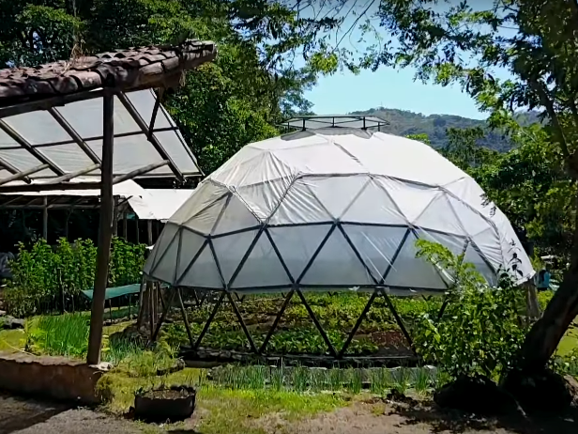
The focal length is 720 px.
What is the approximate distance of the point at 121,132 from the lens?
9.07 metres

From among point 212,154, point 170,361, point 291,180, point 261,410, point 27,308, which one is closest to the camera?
point 261,410

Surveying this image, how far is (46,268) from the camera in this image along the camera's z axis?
13.6m

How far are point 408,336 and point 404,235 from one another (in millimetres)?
1330

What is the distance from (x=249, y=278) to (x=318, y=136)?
351 cm

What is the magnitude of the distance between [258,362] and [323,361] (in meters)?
0.81

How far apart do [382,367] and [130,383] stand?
3.06m

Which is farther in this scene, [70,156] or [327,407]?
[70,156]

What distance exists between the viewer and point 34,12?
20.0 m

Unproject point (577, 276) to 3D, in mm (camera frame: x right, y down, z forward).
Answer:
(2592, 535, 6391)

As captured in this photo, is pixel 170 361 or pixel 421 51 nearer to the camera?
pixel 421 51

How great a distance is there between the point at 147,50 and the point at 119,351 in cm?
357

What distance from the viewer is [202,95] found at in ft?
66.2

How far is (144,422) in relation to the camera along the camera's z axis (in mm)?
6092

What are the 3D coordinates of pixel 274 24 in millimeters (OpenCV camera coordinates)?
(-134, -1768, 6592)

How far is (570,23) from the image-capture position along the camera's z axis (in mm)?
5968

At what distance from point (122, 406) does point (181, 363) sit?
225 centimetres

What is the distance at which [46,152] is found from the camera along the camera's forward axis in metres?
9.19

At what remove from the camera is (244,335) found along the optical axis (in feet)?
32.7

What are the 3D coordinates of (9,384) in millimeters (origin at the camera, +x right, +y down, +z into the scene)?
(-2730, 1638, 7034)

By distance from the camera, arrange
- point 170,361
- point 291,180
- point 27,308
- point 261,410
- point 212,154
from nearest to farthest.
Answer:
point 261,410
point 170,361
point 291,180
point 27,308
point 212,154

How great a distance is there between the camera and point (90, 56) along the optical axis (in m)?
8.04

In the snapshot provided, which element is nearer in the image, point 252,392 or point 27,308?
point 252,392
